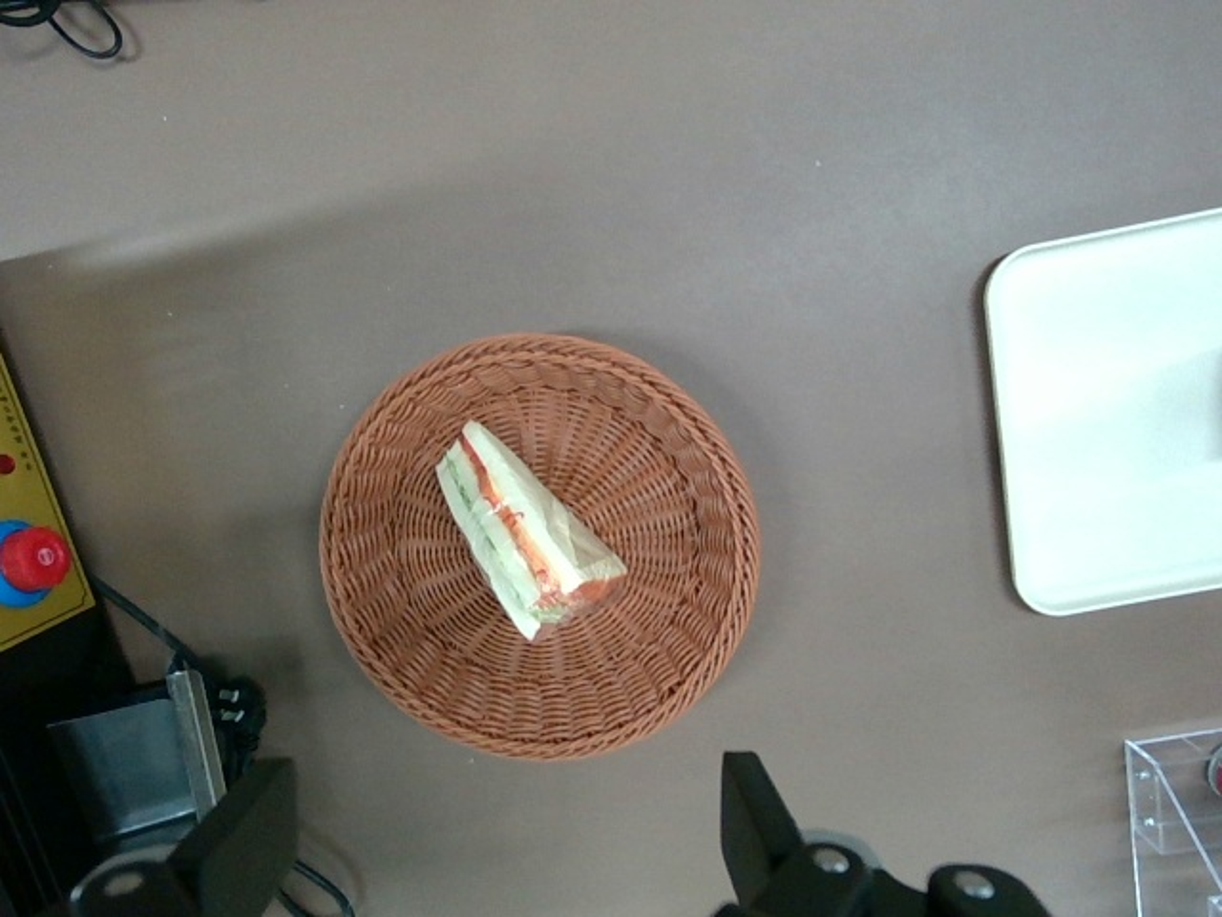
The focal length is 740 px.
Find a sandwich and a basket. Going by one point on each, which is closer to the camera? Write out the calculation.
Sandwich: pixel (520, 533), depth ≈ 44.2 cm
Basket: pixel (650, 669), depth ≈ 53.0 cm
Comparison: 44.2 < 53.0
Answer: sandwich
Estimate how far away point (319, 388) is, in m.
0.530
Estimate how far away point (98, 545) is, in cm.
55.0
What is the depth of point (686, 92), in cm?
49.2
